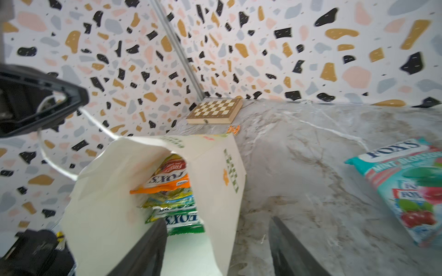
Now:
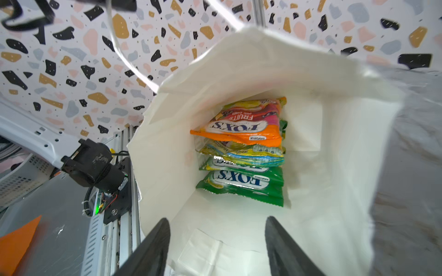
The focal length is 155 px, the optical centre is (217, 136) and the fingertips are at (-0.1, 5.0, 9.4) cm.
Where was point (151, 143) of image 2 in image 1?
[86, 214]
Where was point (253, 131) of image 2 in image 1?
[179, 178]
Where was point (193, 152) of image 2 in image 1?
[136, 209]
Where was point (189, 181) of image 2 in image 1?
[135, 236]
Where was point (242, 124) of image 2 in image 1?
[173, 173]
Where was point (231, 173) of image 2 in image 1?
[175, 217]
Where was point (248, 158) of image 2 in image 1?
[180, 200]
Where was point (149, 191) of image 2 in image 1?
[87, 258]
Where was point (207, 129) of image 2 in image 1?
[144, 186]
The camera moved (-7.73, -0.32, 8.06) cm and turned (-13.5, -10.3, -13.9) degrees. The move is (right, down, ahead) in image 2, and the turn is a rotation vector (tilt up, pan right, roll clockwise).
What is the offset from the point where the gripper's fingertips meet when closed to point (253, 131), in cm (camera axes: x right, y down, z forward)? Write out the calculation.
Same point in image 1: (179, 178)
Lens distortion: small
With the camera's turn undone = (179, 178) rotated by (13.5, 10.3, 13.9) degrees = (204, 134)
Shift in x = 204 - 253 = -49 px
Pixels from centre = 204 - 217 = -13 px
Depth = (focal length · move right - pixels from centre · move ahead) / shift = (155 · (-7.73) - (-13) · 8.06) / (-49) = (-1198.15 - (-104.78)) / (-49) = -1093.37 / (-49) = 22.3 cm
Right of the camera = (x - centre x) · depth / focal length = (253 - 217) · 22.3 / 155 = 5.2 cm
Down from the camera = (y - centre y) · depth / focal length = (131 - 136) · 22.3 / 155 = -0.7 cm
From the fingertips = (right, down, depth) - fingertips = (5.2, -0.7, 22.3) - (-0.1, 5.0, 9.4) = (5.3, -5.7, 12.9) cm
If I closed now, would that point be between the fingertips? no
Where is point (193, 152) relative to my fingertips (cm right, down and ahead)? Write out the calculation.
Same point in image 1: (136, 209)
Lens distortion: small
With the camera's turn undone = (136, 209) rotated by (13.5, 10.3, 13.9) degrees = (164, 150)
Shift in x = 164 - 193 = -29 px
Pixels from centre = 164 - 217 = -53 px
Depth = (focal length · move right - pixels from centre · move ahead) / shift = (155 · (-7.73) - (-53) · 8.06) / (-29) = (-1198.15 - (-427.18)) / (-29) = -770.97 / (-29) = 26.6 cm
Right of the camera ≈ -4.1 cm
Down from the camera ≈ 2.6 cm
From the fingertips = (right, down, depth) - fingertips = (-4.1, 2.6, 26.6) - (-0.1, 5.0, 9.4) = (-4.0, -2.4, 17.2) cm
If I closed now, would that point be between the fingertips? no
